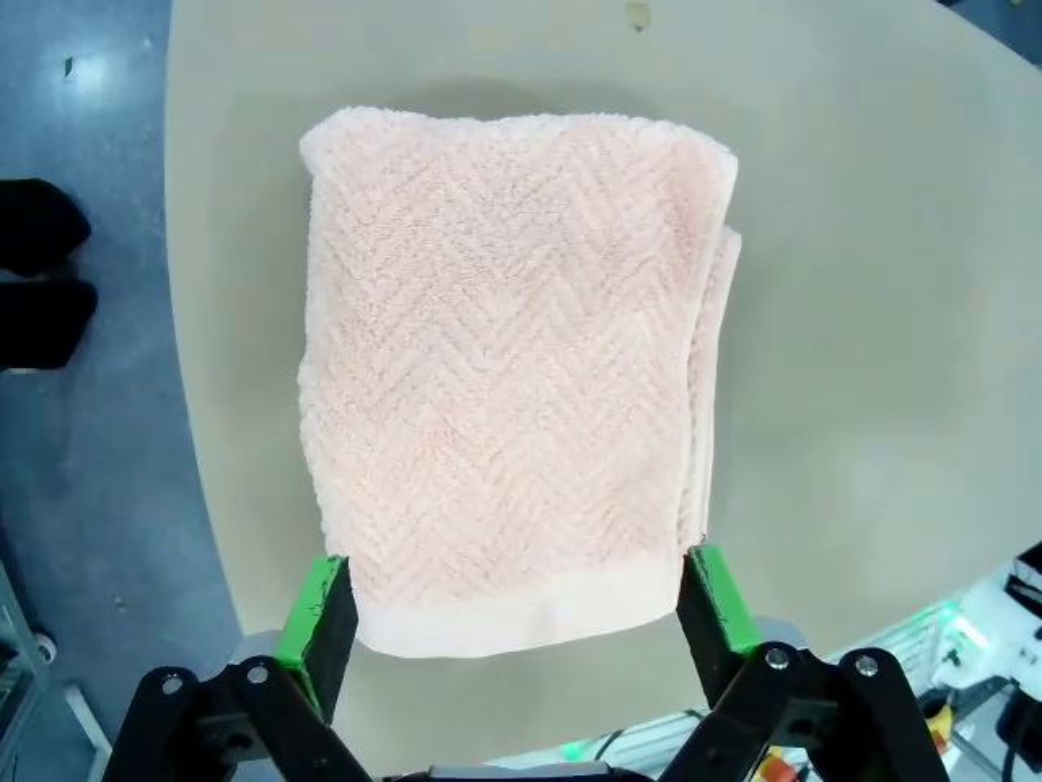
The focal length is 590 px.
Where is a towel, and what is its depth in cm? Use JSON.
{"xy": [513, 367], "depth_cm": 24.9}
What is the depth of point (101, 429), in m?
1.050
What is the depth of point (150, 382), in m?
1.058
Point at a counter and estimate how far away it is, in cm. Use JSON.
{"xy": [880, 326], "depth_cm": 38.3}
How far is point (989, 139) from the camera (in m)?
0.379
